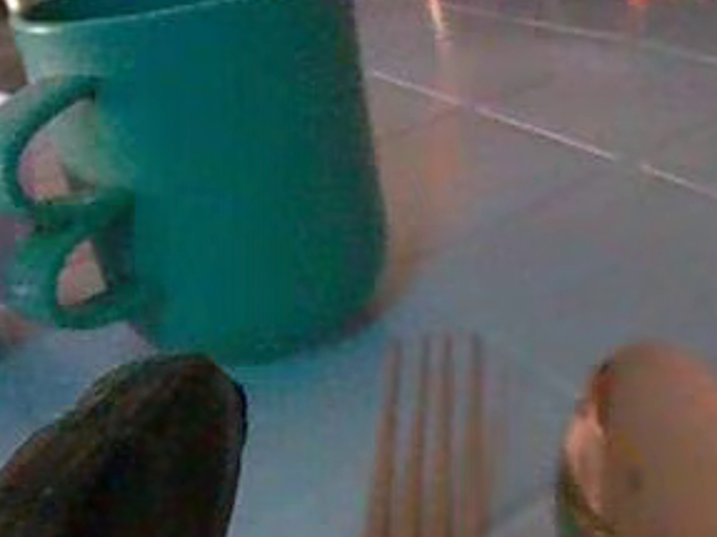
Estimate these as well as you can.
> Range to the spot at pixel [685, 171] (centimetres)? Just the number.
34.4
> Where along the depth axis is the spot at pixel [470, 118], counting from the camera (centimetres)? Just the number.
43.5
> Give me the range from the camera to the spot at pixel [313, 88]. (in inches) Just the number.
9.2
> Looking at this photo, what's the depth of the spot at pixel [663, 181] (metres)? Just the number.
0.341
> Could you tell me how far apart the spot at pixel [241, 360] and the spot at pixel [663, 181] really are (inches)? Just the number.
6.4
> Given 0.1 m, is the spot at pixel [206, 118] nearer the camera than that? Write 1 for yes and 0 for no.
0
